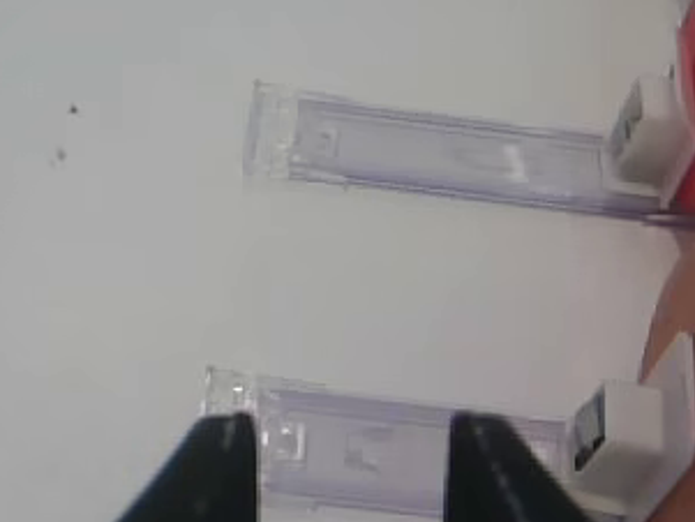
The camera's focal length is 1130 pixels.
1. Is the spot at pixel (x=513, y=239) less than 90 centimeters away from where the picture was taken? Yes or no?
Yes.
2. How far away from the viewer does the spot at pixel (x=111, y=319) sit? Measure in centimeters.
~33.7 centimeters.
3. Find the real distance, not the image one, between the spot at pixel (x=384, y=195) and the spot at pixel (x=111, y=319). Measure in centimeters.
~9.4 centimeters.
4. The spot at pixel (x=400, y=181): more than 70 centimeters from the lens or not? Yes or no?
No.
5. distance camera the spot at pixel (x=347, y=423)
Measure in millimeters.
~321 millimeters.
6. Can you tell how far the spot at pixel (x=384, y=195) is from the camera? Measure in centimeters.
~36.3 centimeters.
